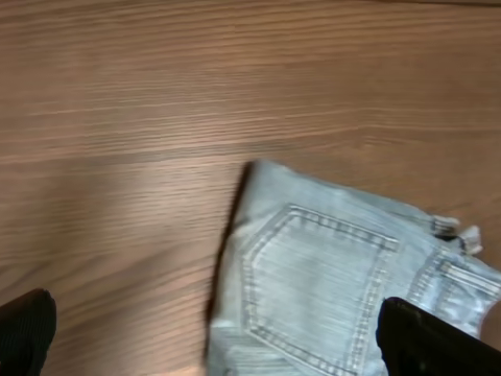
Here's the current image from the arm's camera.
Q: Looking at this photo, what's the depth of the denim @ (335, 249)?
Options: 11.2 centimeters | 18.9 centimeters | 31.8 centimeters | 6.6 centimeters
A: 31.8 centimeters
Q: What left-right shift would put the TCP in line with the denim @ (335, 249)?
Options: 10.9 centimeters to the right | 10.9 centimeters to the left
A: 10.9 centimeters to the right
